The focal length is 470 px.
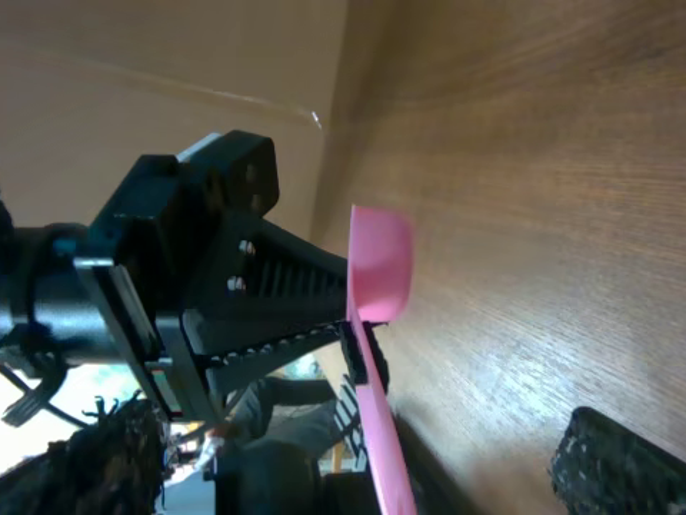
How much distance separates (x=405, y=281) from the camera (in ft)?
0.539

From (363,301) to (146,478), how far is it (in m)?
0.090

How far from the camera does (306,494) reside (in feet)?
1.064

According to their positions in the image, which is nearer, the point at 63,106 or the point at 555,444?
the point at 555,444

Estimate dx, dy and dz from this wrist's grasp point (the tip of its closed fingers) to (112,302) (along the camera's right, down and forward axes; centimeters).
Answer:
(-7.9, -2.0, 5.8)

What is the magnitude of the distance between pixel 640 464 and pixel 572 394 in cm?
21.1

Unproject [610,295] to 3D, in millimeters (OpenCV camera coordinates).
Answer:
(144, 20, 239)

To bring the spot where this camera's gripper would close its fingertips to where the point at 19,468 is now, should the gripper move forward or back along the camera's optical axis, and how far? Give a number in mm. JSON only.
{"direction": "back", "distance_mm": 28}

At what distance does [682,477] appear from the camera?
0.063 metres

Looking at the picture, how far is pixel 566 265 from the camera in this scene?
10.68 inches

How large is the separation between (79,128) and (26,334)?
69.0 cm

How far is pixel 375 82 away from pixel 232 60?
285 mm

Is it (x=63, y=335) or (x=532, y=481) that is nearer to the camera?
(x=63, y=335)

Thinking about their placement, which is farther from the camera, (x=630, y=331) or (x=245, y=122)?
(x=245, y=122)

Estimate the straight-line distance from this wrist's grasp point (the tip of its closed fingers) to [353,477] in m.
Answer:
0.306

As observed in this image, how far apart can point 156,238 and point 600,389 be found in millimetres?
229

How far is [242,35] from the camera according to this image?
0.777 m

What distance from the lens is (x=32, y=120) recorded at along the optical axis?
72.9cm

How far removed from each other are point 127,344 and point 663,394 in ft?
0.753

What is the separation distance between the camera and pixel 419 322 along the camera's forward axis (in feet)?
1.441

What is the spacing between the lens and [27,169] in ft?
2.433

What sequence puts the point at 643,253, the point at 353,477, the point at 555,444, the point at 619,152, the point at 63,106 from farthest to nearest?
the point at 63,106 > the point at 353,477 > the point at 555,444 > the point at 619,152 > the point at 643,253

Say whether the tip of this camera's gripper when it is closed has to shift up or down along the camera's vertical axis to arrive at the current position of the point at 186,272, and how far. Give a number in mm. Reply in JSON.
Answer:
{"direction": "up", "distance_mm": 29}

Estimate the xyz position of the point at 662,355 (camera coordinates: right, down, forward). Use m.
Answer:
(0.151, 0.046, 0.209)

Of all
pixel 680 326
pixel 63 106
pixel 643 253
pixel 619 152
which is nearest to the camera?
pixel 680 326

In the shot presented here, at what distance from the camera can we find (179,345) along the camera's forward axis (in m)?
0.164

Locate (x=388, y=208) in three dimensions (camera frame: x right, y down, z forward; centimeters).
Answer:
(5.4, -5.8, 54.2)
